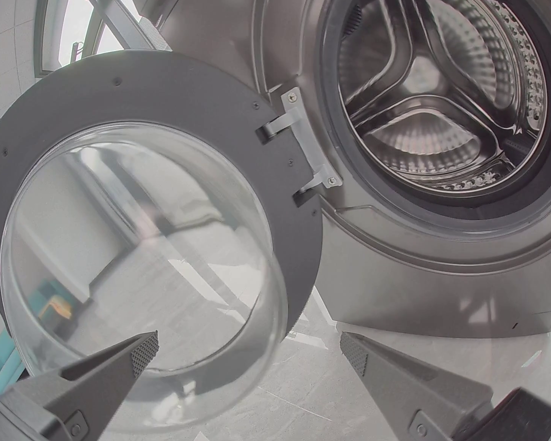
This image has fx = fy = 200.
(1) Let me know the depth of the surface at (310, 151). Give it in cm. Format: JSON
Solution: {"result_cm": 24.3}
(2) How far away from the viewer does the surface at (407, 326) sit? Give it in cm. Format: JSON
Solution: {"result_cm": 36.2}
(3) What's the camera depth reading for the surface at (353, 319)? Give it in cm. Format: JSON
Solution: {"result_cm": 44.3}
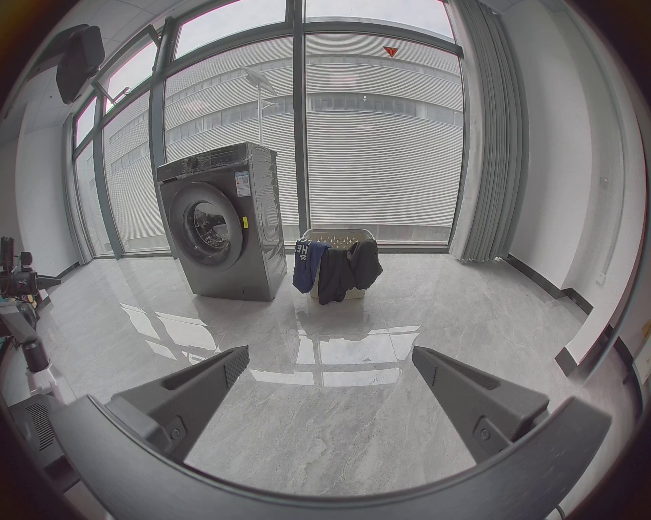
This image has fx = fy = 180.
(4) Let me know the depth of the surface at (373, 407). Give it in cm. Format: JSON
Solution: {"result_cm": 48.2}
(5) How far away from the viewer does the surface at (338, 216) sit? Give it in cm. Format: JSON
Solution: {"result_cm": 157.6}
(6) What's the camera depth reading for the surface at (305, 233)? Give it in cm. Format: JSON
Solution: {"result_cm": 103.2}
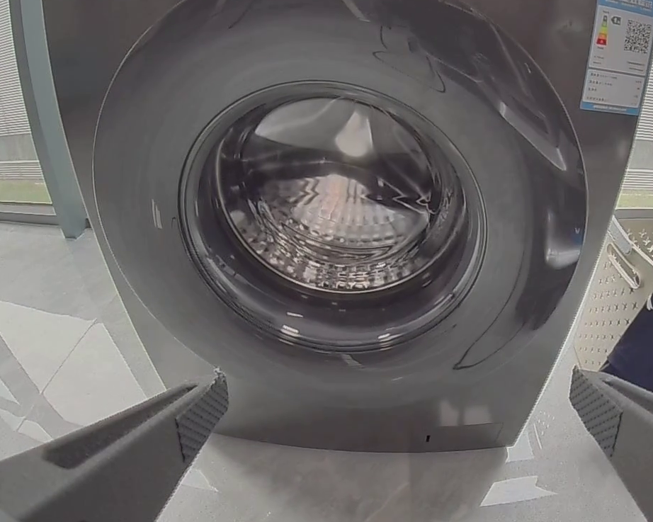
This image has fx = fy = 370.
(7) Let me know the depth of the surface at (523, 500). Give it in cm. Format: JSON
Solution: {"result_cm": 52.2}
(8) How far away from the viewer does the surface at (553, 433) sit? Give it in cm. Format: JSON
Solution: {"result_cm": 60.6}
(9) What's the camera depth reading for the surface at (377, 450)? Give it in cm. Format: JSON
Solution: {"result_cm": 62.2}
